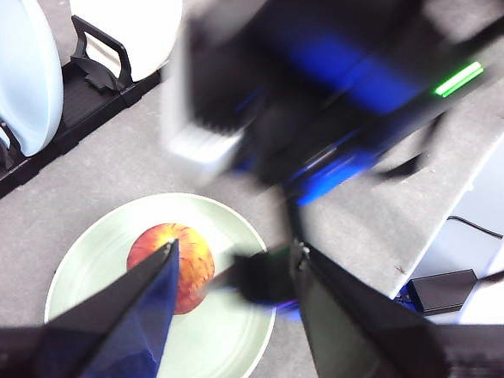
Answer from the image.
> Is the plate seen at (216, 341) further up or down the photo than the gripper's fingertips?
down
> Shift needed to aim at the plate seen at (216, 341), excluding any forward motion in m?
0.016 to the left / 0.182 down
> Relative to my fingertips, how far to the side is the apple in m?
0.033 to the left
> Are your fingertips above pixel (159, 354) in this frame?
yes
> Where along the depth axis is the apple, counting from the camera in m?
0.326
